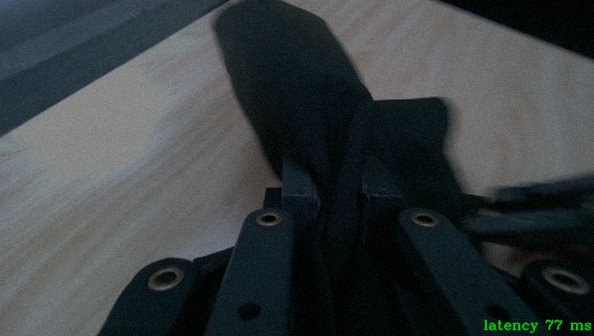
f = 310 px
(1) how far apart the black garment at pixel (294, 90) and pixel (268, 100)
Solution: 1.2 centimetres
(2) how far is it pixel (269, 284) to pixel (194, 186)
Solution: I'd say 19.5 centimetres.
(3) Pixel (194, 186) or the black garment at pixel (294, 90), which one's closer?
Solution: The black garment at pixel (294, 90).
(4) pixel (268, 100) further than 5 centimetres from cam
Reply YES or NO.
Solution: YES
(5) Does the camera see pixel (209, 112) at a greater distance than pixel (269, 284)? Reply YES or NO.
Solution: YES
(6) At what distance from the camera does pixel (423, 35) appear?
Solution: 37.3 centimetres from the camera.
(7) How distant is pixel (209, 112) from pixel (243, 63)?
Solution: My estimate is 15.6 centimetres.
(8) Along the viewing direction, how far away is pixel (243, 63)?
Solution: About 13.3 centimetres from the camera.
